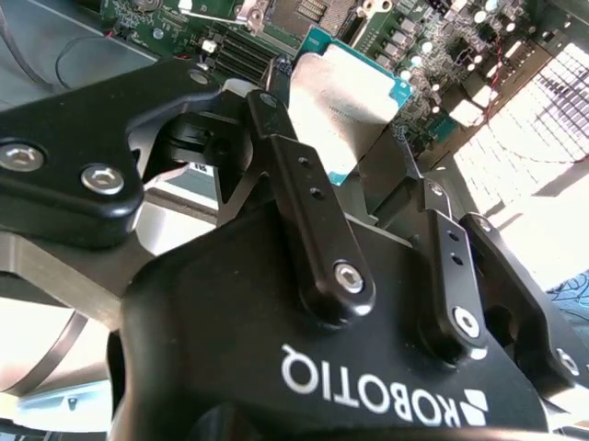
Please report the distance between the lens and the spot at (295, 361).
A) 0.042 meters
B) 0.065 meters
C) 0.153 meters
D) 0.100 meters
B)
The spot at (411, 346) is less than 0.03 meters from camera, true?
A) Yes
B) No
B)
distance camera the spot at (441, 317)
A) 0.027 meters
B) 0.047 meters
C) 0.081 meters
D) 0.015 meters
C)
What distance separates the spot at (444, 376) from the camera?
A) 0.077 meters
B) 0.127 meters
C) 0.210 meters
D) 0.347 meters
A)
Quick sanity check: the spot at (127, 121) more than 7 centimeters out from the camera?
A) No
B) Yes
B)
